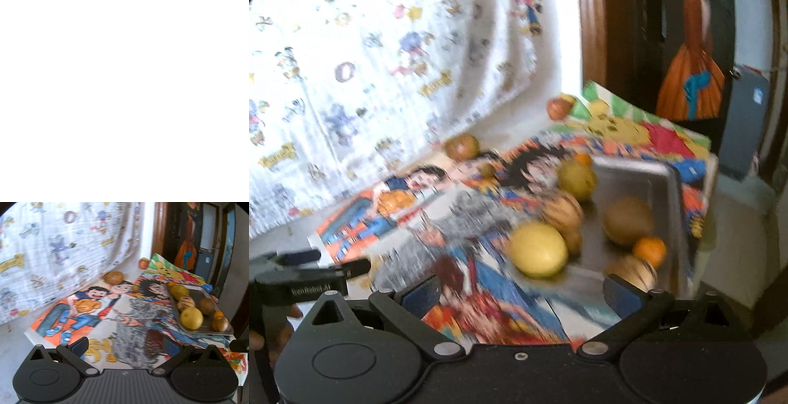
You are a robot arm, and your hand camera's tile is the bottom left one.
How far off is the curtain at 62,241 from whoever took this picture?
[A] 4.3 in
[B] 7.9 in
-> [B]
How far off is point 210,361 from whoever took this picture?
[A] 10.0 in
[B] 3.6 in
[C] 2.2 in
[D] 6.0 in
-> [C]
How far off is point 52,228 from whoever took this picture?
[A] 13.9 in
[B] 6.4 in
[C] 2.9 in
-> [B]
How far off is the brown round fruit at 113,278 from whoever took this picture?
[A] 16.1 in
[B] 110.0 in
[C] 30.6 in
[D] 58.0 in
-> [A]
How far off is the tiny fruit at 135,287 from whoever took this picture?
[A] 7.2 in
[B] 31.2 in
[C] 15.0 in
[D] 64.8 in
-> [C]
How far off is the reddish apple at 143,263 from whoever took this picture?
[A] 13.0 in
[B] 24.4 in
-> [B]
